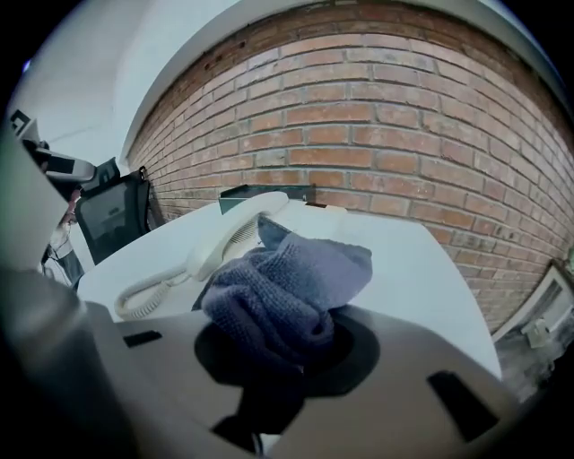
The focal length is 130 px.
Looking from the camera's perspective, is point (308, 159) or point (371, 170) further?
point (308, 159)

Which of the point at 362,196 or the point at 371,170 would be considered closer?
the point at 371,170

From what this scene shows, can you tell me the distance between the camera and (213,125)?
42.3 cm

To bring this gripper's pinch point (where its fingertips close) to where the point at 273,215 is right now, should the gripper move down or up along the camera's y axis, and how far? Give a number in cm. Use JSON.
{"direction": "up", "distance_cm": 7.6}

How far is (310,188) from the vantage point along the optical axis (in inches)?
14.63

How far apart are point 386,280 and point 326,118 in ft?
1.275

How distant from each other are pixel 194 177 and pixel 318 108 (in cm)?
65.7

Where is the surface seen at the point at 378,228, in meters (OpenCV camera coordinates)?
(0.220, -0.004, 0.301)

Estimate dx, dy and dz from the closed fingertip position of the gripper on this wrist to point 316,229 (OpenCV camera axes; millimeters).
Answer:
(43, -53, 76)

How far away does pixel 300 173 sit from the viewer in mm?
391

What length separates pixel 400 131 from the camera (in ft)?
0.766

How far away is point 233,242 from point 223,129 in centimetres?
49.3

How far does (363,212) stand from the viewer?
36.6 centimetres

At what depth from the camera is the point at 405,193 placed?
0.293 metres

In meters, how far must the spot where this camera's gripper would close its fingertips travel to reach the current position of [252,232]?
0.110

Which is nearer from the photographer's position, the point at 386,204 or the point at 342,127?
the point at 342,127

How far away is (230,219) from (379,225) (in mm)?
342

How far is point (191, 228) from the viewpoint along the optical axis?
1.156ft

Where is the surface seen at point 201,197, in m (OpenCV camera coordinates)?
(-0.471, -0.170, 0.639)

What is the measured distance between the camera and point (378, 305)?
0.140 meters

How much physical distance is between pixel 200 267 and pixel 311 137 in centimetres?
39.3

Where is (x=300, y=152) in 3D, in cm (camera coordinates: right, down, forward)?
(2.9, -22.3, 36.3)

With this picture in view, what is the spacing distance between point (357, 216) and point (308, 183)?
6.90 inches

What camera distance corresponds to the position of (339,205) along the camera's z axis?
387mm

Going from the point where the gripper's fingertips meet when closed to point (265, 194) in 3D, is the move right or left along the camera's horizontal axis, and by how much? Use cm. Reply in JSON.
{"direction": "left", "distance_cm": 3.9}
